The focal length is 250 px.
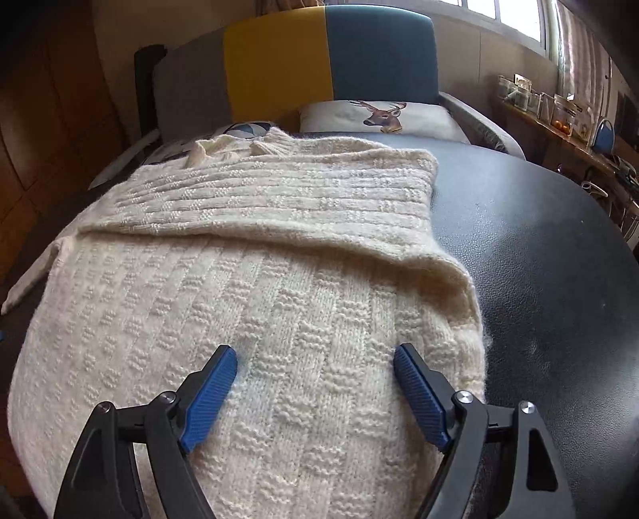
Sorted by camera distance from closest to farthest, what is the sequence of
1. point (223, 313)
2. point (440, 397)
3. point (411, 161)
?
point (440, 397) → point (223, 313) → point (411, 161)

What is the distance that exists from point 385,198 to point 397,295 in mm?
85

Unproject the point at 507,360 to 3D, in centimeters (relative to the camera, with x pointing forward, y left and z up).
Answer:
(11.0, -11.7, -5.0)

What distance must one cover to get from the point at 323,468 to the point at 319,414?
26 millimetres

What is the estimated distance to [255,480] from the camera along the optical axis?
7.9 centimetres

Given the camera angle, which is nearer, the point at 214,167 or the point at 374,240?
the point at 374,240

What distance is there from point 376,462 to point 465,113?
0.794 meters

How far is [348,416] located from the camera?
0.096 m

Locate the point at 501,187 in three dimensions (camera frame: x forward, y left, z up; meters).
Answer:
(0.221, -0.229, 0.113)

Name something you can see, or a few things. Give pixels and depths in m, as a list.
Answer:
- ribbed collar (275, 144): 0.268 m
- cream-white knitted sweater (256, 287): 0.144 m

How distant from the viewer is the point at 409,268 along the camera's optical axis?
0.448 feet

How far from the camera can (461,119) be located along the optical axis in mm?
518

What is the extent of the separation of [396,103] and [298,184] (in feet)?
2.101

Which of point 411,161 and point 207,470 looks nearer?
point 207,470

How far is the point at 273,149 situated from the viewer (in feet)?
0.847

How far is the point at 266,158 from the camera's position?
0.234m

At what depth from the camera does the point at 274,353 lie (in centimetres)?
11.7

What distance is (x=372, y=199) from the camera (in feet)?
0.592
